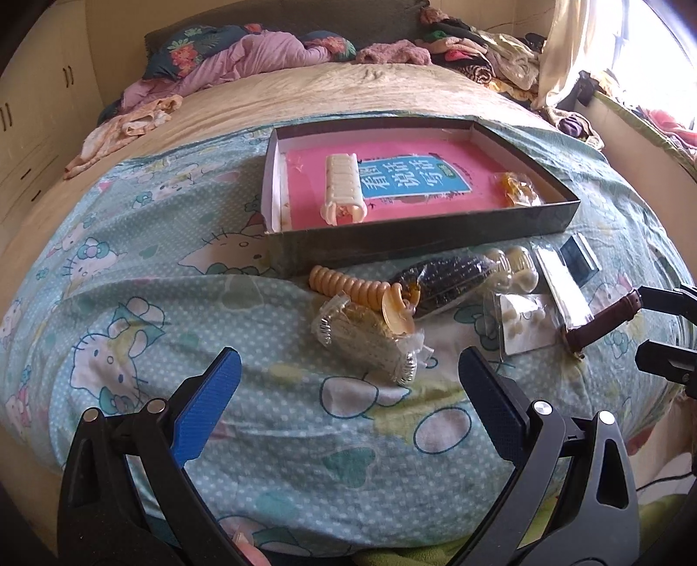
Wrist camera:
> Depth estimate for pixel [473, 216], please.
A. 12.2 cm
B. 8.6 cm
C. 17.4 cm
C. 17.4 cm
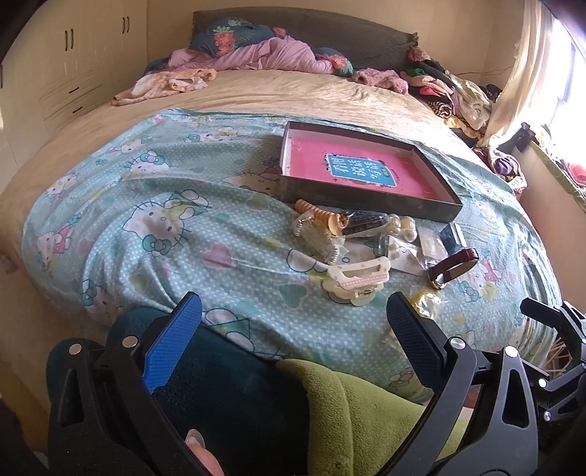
> Depth estimate for pixel [416, 79], please.
A. 129.4 cm
B. 542.9 cm
C. 208.7 cm
D. 336.6 cm
A. 129.4 cm
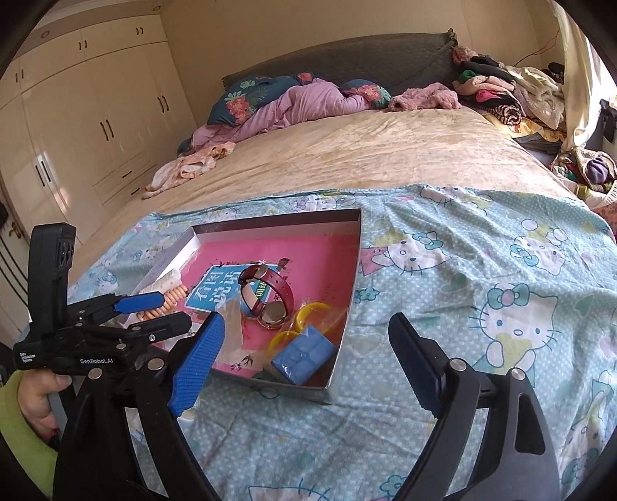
> Depth estimate for pixel [127, 234], please.
A. 125.6 cm
B. 26.3 cm
C. 57.5 cm
C. 57.5 cm
